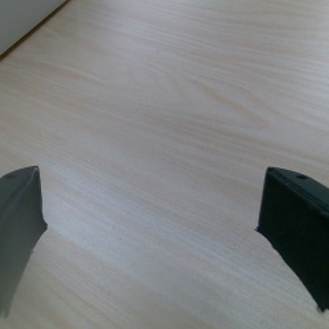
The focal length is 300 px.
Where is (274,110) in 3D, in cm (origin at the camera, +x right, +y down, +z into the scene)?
(7.6, -3.8, 21.9)

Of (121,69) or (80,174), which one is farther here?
(121,69)

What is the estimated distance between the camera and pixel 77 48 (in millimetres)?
258

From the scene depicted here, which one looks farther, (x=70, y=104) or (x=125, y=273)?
(x=70, y=104)

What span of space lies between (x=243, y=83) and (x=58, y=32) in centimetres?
17.6

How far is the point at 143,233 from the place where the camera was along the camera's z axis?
17.1 centimetres

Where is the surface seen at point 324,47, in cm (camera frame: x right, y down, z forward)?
(12.4, -9.2, 25.3)

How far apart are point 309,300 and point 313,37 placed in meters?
0.205

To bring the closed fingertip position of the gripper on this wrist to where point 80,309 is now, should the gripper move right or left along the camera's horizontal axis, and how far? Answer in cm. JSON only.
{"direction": "left", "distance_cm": 3.7}

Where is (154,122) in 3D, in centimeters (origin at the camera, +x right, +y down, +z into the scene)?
(-0.8, -3.0, 21.4)

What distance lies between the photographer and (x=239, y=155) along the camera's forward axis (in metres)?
0.200

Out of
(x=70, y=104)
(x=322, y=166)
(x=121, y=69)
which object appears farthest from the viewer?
(x=121, y=69)

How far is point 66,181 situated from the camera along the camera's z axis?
0.617 ft

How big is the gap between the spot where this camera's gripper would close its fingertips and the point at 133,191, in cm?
7.5

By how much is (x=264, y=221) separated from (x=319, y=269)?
2.8 cm

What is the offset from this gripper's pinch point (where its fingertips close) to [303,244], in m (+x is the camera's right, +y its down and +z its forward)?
(0.044, 0.013, -0.026)

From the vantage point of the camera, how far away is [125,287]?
15.6 cm

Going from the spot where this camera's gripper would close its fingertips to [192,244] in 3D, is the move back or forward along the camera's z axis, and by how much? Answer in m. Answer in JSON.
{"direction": "forward", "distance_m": 0.056}

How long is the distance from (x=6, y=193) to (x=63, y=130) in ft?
0.467

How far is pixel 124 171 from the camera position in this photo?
0.192 meters

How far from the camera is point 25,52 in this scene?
258 mm

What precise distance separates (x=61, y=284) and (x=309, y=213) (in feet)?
0.423

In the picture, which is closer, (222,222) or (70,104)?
(222,222)

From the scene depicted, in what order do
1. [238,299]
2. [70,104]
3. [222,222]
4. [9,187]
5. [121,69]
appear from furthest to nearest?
[121,69] > [70,104] > [222,222] > [238,299] > [9,187]

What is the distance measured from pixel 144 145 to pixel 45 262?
0.096 m

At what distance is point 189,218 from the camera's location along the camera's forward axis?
177mm

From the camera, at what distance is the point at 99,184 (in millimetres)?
187
